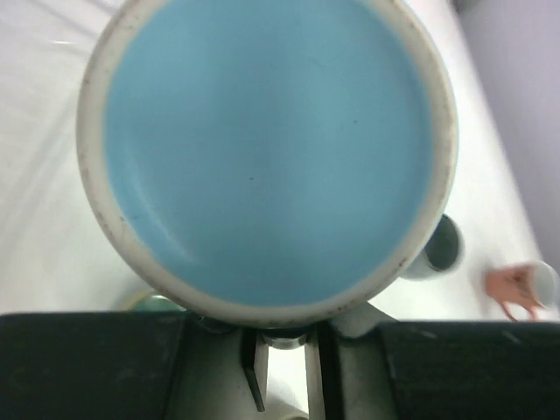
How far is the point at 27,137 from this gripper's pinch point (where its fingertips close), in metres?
0.341

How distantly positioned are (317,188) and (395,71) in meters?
0.029

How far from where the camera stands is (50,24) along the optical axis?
375 mm

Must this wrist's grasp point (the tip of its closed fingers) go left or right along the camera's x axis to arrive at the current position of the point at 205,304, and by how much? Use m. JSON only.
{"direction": "left", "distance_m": 0.017}

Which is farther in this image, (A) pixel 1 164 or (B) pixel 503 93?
(B) pixel 503 93

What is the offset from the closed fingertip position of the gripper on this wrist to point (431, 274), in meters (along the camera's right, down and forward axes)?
(0.188, 0.063, 0.288)

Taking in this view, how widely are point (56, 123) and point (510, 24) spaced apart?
2.657 feet

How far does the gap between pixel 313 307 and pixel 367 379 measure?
40 mm

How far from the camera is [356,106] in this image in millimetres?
71

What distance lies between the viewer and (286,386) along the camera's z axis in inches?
4.48

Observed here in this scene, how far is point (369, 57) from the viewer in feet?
0.231

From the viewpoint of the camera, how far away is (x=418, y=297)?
51.8 cm

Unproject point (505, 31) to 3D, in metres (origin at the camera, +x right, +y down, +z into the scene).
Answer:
(0.446, -0.361, 0.683)

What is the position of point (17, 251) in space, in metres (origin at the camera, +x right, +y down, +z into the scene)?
(-0.255, 0.039, 0.324)

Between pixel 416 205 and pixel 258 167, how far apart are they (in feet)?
0.111

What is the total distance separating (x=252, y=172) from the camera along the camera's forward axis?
0.236ft

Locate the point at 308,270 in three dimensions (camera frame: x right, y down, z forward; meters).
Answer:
(0.005, 0.013, 0.071)

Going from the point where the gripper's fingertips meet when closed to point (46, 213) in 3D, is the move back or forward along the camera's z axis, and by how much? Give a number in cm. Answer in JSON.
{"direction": "forward", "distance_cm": 19.0}

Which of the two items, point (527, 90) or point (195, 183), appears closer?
point (195, 183)

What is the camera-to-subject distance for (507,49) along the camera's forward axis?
2.249ft

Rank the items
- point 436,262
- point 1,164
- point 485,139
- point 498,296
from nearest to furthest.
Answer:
point 1,164 → point 436,262 → point 498,296 → point 485,139

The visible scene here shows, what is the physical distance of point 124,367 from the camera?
0.031 meters

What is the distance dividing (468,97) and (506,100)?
104 mm

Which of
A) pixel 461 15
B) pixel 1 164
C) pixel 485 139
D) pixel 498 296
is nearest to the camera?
pixel 1 164

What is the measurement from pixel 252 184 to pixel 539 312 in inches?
30.16

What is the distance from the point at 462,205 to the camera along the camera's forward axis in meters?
0.602

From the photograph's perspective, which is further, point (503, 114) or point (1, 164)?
point (503, 114)
